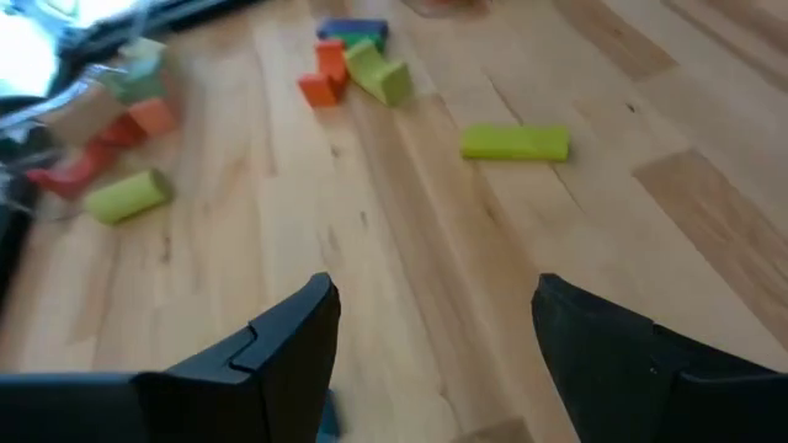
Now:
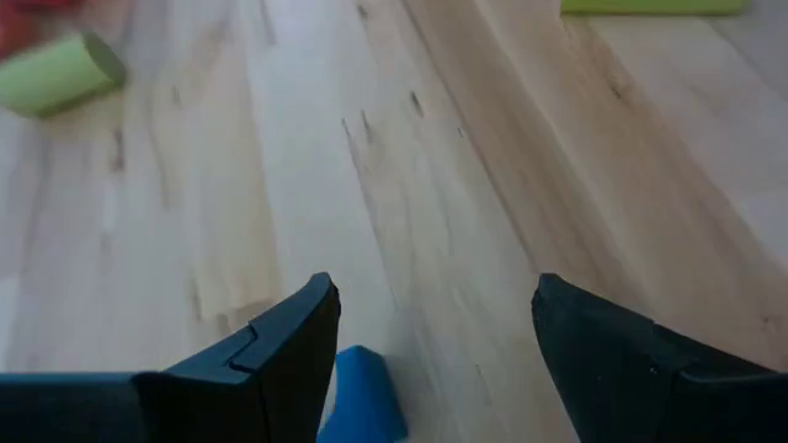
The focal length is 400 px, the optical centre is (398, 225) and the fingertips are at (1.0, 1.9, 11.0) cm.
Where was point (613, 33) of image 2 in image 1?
[492, 173]
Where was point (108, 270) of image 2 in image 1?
[157, 333]
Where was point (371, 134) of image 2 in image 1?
[334, 242]
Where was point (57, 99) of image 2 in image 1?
[128, 212]
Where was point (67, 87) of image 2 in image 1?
[135, 206]
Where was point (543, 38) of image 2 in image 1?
[448, 174]
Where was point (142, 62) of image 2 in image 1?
[185, 185]
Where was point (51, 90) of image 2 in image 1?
[125, 208]
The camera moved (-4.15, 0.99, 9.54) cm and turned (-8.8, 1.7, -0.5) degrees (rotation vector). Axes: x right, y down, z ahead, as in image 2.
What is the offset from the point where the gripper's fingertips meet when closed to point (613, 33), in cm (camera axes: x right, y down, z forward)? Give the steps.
Match in image 1: (492, 173)
Lens distortion: small
Corrected for the turn = (492, 173) rotated by (8.8, -1.7, 0.5) degrees = (483, 110)
Disparity in x = 483 - 613 = -130 px
Pixels from centre = 483 - 398 = 85 px
Depth = (focal length * move right - pixels from centre * move ahead) / disparity = (400 * (-4.15) - 85 * 9.54) / (-130) = (-1660 - 810.9) / (-130) = -2470.9 / (-130) = 19.0 cm
Right of the camera ≈ 10.4 cm
Down from the camera ≈ -9.2 cm
Offset = (right, down, depth) - fingertips = (10.4, -9.2, 19.0) - (1.0, 1.9, 11.0) = (9.4, -11.1, 8.0) cm
If I closed now, would that point be between the fingertips? no
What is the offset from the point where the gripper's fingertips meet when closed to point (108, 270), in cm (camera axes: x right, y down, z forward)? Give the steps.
Match in image 1: (157, 333)
Lens distortion: small
Corrected for the turn = (157, 333) rotated by (8.8, -1.7, 0.5) degrees = (147, 268)
Disparity in x = 147 - 108 = 39 px
Pixels from centre = 147 - 398 = -251 px
Depth = (focal length * move right - pixels from centre * move ahead) / disparity = (400 * (-4.15) - (-251) * 9.54) / 39 = (-1660 - (-2394.54)) / 39 = 734.54 / 39 = 18.8 cm
Right of the camera = (x - centre x) * depth / focal length = (108 - 398) * 18.8 / 400 = -13.6 cm
Down from the camera = (y - centre y) * depth / focal length = (270 - 225) * 18.8 / 400 = 2.1 cm
Offset = (right, down, depth) - fingertips = (-13.6, 2.1, 18.8) - (1.0, 1.9, 11.0) = (-14.6, 0.2, 7.8) cm
If I closed now, would that point be between the fingertips? no
